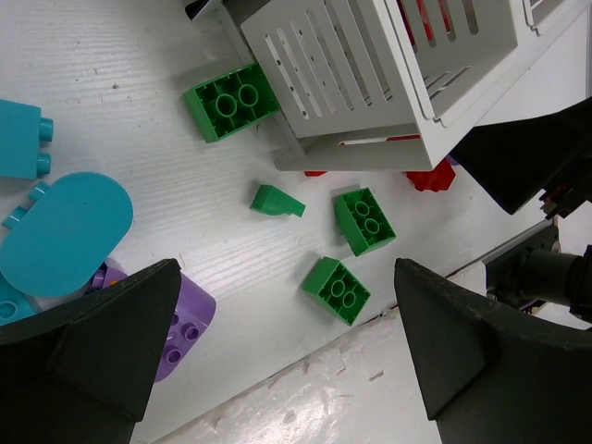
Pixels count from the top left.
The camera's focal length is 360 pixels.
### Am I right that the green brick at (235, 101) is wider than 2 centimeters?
Yes

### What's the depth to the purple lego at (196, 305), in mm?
221 millimeters

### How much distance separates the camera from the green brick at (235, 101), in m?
0.216 meters

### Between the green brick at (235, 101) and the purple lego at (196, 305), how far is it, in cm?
12.6 centimeters

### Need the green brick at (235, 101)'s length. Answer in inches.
2.0 inches

